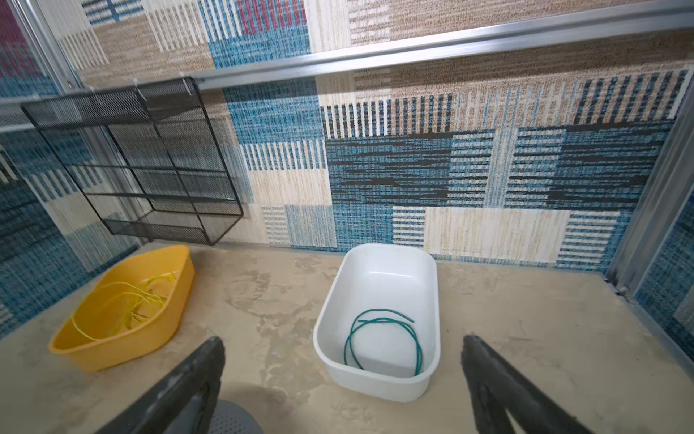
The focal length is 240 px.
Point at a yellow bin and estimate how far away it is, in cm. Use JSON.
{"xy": [99, 350], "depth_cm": 36.4}
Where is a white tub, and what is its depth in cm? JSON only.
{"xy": [386, 275], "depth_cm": 49.6}
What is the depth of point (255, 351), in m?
0.39
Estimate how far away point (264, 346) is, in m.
0.40
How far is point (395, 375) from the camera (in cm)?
33.6
